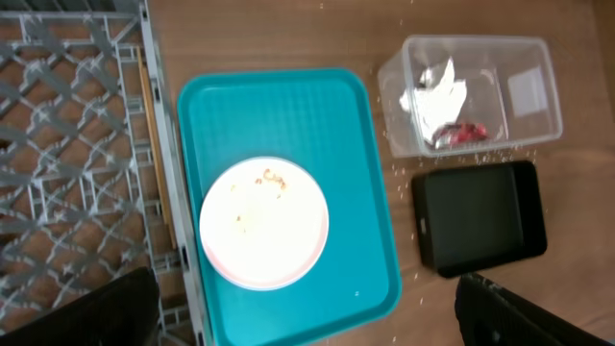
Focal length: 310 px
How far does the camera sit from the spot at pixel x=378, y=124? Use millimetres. 553 millimetres
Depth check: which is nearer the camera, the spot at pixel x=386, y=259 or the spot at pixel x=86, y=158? The spot at pixel x=86, y=158
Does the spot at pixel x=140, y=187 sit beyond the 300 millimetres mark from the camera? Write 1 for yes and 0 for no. 1
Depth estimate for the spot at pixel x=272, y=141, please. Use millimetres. 485 millimetres
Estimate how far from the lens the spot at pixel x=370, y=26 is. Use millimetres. 568 millimetres
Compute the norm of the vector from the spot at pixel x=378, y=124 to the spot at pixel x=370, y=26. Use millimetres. 183 millimetres
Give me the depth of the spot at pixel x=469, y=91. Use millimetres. 628 millimetres
